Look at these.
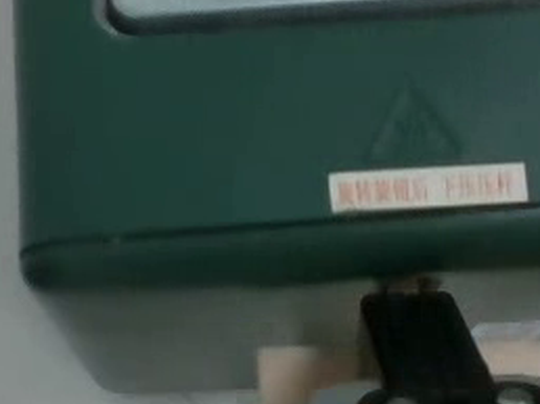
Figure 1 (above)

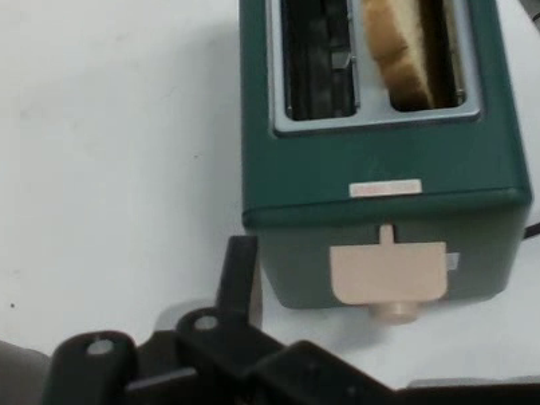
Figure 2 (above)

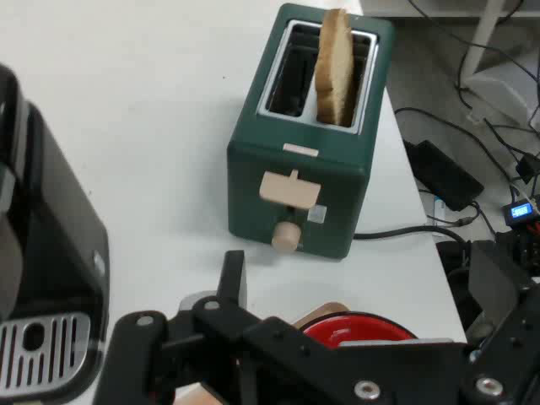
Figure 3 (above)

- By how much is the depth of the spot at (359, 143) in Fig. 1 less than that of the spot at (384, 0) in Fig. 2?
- 133 mm
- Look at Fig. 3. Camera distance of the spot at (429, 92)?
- 1532 mm
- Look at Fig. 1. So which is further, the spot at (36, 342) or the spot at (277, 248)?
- the spot at (36, 342)
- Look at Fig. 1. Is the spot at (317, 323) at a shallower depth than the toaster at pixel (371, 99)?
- no
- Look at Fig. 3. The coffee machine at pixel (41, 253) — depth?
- 423 mm
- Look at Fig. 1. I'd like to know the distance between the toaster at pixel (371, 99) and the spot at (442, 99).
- 11 mm
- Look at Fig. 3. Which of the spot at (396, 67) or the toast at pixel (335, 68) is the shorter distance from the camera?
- the toast at pixel (335, 68)
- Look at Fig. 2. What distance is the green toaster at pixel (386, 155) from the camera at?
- 349 mm
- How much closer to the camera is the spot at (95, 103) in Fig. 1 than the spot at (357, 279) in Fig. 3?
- 347 mm
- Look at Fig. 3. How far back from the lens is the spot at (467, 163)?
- 1370 mm
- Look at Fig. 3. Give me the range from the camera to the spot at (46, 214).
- 383 mm
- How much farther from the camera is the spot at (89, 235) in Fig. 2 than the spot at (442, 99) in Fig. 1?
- 336 mm
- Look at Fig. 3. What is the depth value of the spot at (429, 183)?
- 1298 mm
